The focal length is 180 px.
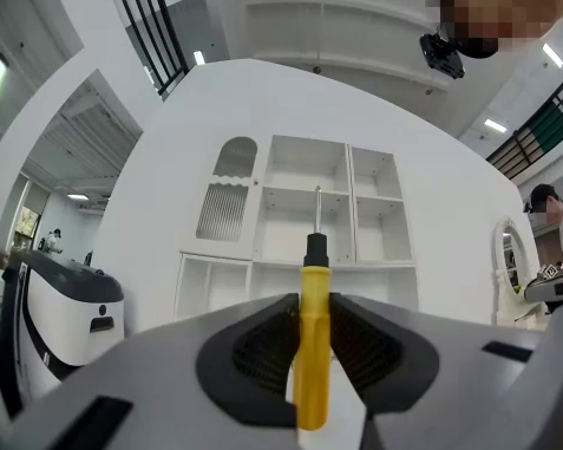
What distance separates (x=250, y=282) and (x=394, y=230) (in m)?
0.728

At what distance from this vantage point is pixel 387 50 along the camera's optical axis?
2.578 meters

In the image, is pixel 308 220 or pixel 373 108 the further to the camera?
pixel 373 108

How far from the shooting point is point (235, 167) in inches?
30.90

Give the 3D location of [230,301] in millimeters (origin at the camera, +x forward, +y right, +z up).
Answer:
(909, -271, -403)

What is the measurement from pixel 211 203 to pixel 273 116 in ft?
3.123

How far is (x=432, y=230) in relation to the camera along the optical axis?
88.6 centimetres

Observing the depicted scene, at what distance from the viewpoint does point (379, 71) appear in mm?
3045

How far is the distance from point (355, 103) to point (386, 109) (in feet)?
1.012

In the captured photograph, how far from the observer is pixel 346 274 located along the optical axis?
89.5 cm

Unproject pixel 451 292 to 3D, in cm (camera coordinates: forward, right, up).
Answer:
(76.1, 100.0, -44.0)

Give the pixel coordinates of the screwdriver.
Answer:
(314, 375)

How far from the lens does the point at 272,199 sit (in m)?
0.872

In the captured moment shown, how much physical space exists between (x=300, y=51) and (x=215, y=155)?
4.609 metres

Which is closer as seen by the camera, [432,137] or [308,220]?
[308,220]

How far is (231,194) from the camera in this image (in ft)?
2.437

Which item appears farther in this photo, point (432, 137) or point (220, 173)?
point (432, 137)

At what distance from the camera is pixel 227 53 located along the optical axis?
2.672 m
